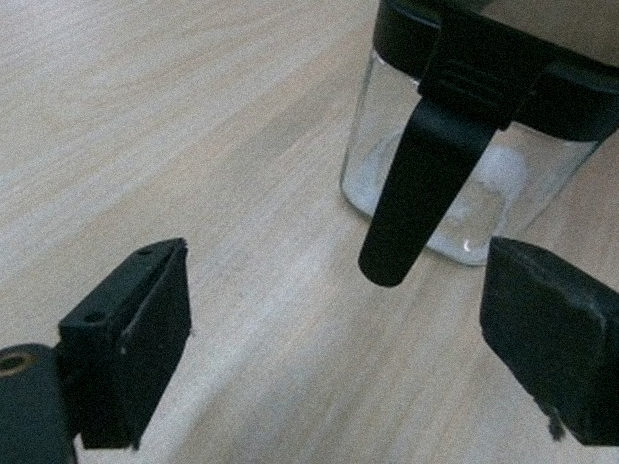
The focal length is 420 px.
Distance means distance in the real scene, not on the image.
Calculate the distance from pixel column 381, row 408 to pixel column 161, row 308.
8.2 centimeters
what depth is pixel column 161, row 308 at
7.9 centimeters
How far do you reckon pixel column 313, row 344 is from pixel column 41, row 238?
10.4 centimeters
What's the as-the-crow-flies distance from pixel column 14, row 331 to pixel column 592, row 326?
15.0 centimeters
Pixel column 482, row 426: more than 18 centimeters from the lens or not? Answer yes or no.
No
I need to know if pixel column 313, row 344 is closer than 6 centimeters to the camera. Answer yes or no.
No
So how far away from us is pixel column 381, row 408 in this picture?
12.9 centimeters
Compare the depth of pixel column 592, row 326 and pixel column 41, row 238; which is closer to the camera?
Pixel column 592, row 326
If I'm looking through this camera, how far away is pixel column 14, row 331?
12.7 centimeters
